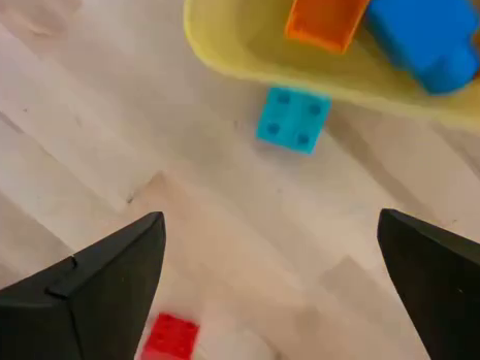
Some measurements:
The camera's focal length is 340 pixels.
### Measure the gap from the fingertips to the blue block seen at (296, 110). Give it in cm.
Estimated at 8.1 cm.

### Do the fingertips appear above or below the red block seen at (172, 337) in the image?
The fingertips appear above the red block seen at (172, 337) in the image.

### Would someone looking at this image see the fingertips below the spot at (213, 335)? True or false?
False.

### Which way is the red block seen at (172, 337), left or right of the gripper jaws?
Looks like left.

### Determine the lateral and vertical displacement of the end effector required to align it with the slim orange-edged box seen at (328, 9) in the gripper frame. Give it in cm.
It's 2.6 cm right and 7.2 cm up in the gripper's frame.

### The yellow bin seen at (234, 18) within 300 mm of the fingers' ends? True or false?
true

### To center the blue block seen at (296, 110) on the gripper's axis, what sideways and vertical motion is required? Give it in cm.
Aligning the claw with the blue block seen at (296, 110) in the tool frame takes 1.4 cm right and 2.5 cm up.

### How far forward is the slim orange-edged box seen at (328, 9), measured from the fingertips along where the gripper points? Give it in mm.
75 mm ahead.

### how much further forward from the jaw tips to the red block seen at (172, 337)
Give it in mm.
It's 75 mm.

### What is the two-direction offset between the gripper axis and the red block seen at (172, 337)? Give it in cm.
The sideways and vertical offset from the gripper's axis to the red block seen at (172, 337) is 6.1 cm left and 12.7 cm down.

